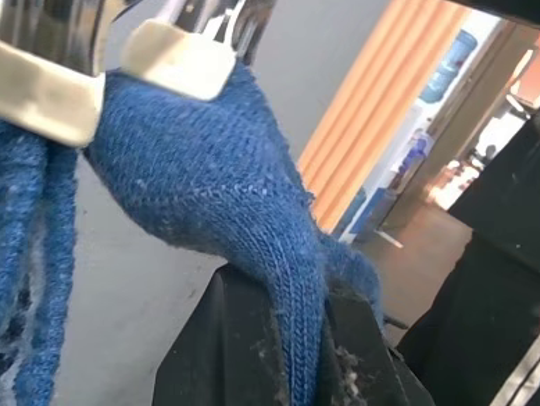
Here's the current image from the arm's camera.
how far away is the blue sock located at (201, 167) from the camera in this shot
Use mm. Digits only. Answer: 81
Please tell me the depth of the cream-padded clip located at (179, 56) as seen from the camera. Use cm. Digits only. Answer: 9.0
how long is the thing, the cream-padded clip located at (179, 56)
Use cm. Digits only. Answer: 1.8
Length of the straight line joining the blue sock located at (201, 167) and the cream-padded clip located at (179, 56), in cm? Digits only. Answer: 2.2
